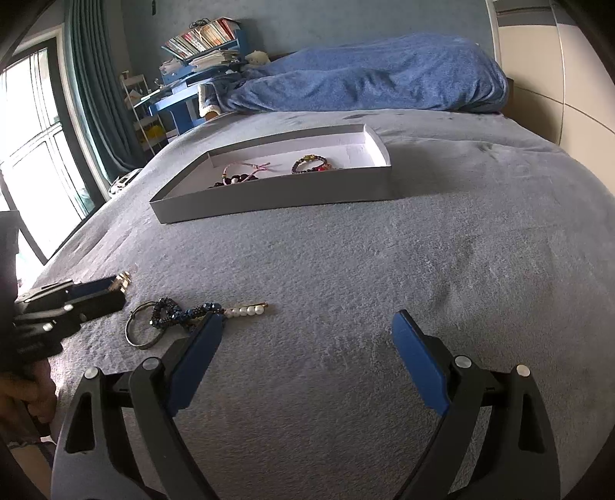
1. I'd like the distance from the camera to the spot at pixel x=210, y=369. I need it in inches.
4.8 in
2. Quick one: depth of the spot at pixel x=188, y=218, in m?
0.267 m
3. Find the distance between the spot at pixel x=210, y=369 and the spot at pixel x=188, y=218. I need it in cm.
20.3 cm
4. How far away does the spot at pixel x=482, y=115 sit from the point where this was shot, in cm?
60.7 cm
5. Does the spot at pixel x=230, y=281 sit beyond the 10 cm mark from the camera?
Yes
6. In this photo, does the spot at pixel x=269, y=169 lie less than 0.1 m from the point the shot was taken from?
No
